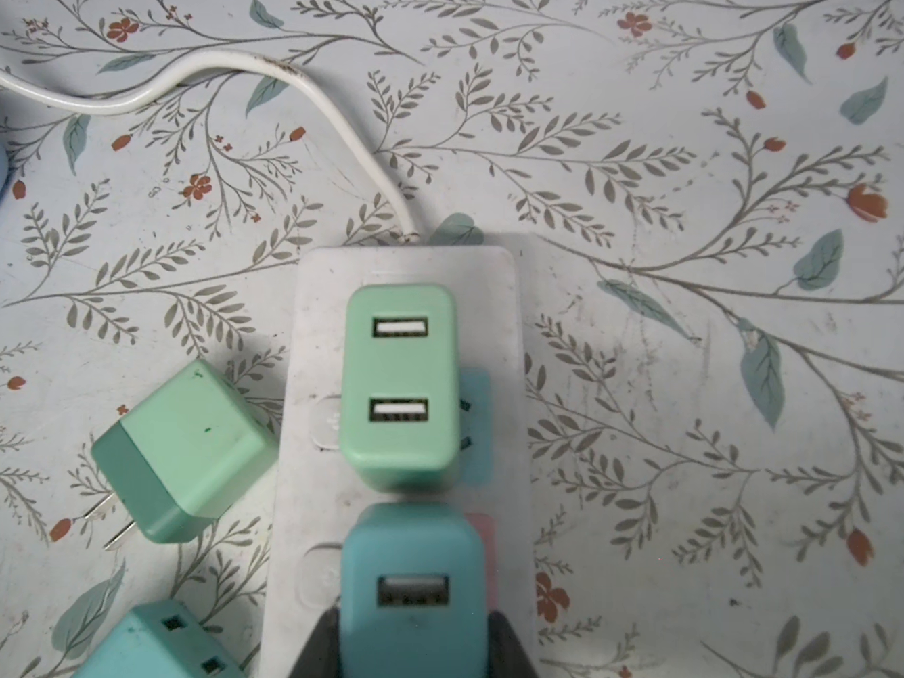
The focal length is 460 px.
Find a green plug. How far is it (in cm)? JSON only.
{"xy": [398, 382], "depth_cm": 9.7}
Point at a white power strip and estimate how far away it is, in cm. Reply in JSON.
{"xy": [499, 318], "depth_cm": 14.9}
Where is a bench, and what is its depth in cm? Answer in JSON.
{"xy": [775, 473], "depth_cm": 16.2}
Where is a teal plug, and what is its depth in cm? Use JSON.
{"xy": [413, 649], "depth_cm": 7.7}
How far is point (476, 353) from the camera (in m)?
0.145
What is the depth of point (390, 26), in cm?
22.9
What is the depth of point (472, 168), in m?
0.203
